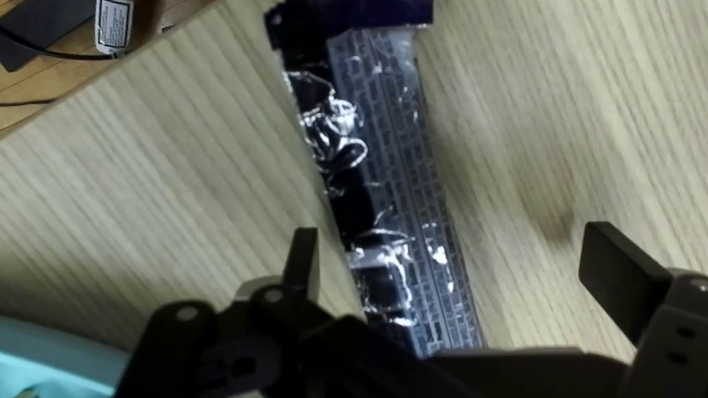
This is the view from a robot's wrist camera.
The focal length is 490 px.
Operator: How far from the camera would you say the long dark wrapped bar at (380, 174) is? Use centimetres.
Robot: 14.3
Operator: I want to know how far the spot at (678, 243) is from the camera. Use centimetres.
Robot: 17.3
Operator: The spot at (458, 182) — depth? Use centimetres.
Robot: 16.6
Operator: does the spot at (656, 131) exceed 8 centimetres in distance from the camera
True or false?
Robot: True
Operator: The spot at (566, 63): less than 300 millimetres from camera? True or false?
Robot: True
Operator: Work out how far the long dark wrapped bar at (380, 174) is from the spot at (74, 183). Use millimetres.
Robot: 104
